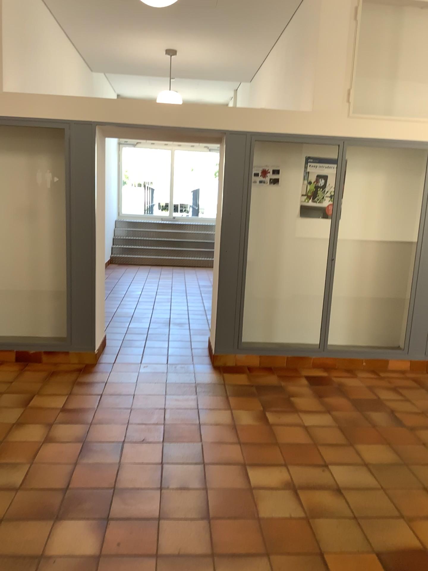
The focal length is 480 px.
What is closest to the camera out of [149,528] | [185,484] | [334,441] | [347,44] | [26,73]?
[149,528]

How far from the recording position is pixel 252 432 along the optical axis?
3324 mm

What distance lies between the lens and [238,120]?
4.23m

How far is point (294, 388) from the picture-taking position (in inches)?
163

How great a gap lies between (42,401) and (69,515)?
1411mm

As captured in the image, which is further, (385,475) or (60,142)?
(60,142)

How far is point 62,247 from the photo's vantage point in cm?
466

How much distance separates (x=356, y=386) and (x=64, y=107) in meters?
3.54

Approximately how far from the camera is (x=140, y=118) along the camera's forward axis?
4.17 meters

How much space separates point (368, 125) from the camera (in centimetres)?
433

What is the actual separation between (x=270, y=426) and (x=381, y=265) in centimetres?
232

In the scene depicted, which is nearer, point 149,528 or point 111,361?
point 149,528

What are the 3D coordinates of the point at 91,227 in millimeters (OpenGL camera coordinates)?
(-1080, 459, -4215)

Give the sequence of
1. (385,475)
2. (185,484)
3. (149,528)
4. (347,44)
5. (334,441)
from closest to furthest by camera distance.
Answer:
(149,528), (185,484), (385,475), (334,441), (347,44)

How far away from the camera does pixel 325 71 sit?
4.20 metres

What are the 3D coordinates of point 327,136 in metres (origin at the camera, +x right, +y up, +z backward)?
(1.02, 1.28, -4.24)

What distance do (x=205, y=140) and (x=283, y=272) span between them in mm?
1511

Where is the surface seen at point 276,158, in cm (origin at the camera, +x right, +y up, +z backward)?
(62, 118, -463)

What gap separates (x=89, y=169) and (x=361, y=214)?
2.68 metres

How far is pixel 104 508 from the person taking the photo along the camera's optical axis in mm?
2438

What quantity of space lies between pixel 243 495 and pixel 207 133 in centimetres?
307

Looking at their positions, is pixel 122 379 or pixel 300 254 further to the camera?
pixel 300 254

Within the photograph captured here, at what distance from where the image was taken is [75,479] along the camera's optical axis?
2.67 meters
